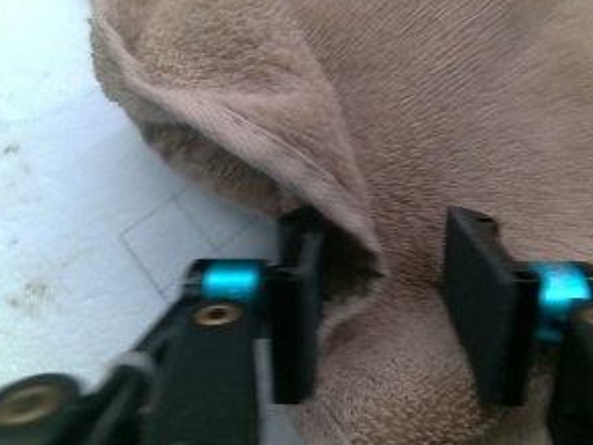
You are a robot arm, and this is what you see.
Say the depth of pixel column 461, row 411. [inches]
approximately 3.5 in
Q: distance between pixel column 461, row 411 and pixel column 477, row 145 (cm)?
approximately 7.8 cm
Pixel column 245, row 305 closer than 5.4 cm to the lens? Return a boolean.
false
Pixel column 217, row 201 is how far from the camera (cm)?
approximately 14.5 cm
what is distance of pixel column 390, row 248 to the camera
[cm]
approximately 11.2 cm
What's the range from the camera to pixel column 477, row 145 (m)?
approximately 0.130 m
